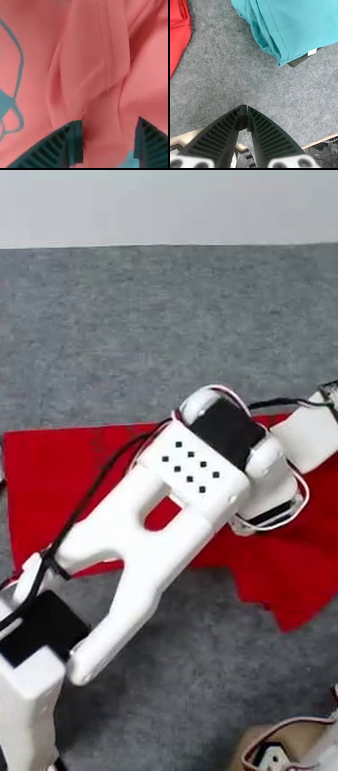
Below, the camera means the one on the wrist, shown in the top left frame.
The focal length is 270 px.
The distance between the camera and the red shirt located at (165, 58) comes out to 17 centimeters.
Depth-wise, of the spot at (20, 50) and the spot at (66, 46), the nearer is the spot at (66, 46).
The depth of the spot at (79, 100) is 18 centimeters.
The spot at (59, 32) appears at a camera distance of 20 centimeters.
